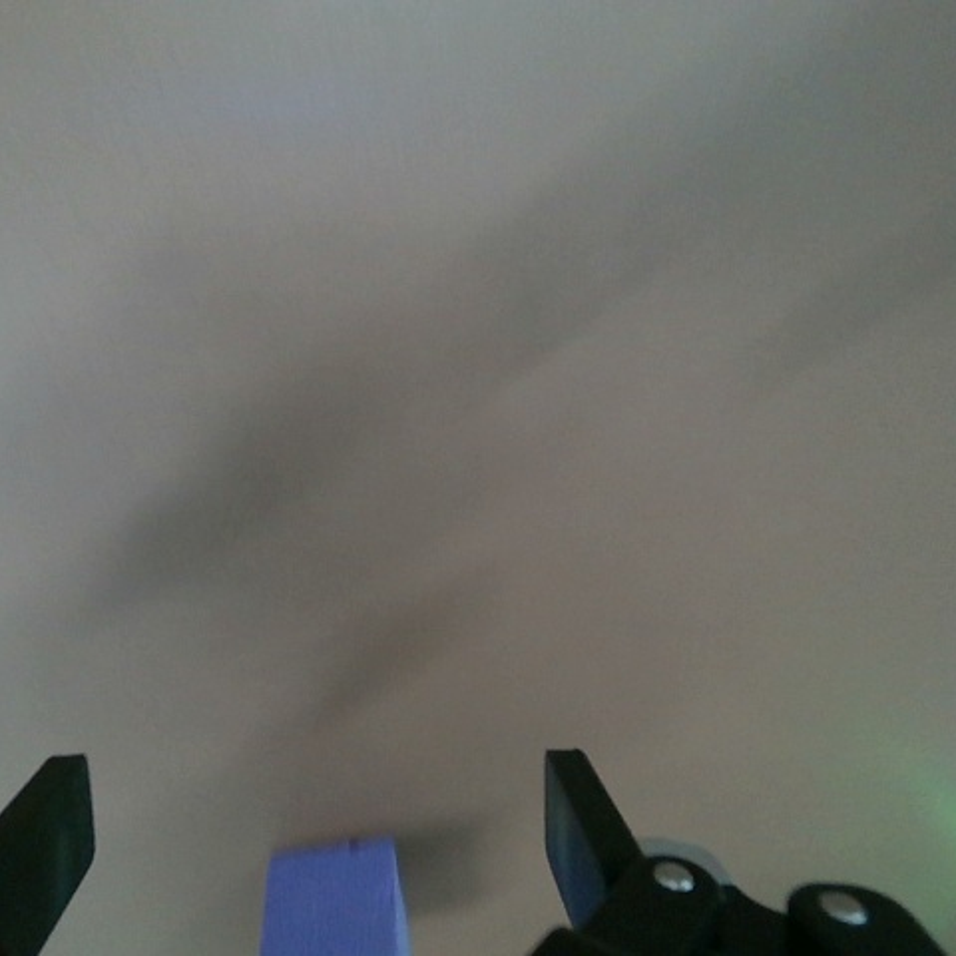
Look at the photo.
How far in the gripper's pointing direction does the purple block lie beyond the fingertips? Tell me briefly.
6.2 in from the fingertips.

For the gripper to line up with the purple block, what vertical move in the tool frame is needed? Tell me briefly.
Target offset 5.6 in down.

